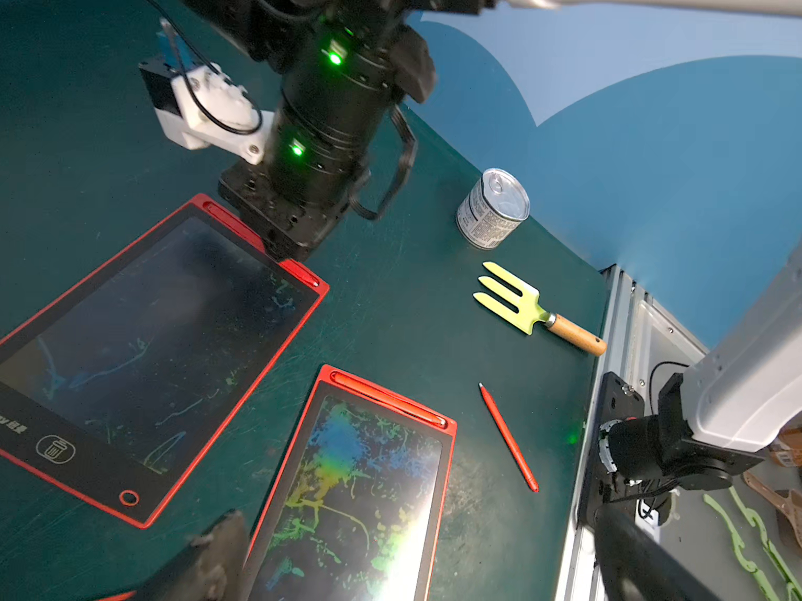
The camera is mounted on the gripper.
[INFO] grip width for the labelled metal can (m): 0.093
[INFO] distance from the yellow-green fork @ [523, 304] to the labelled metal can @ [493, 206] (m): 0.121
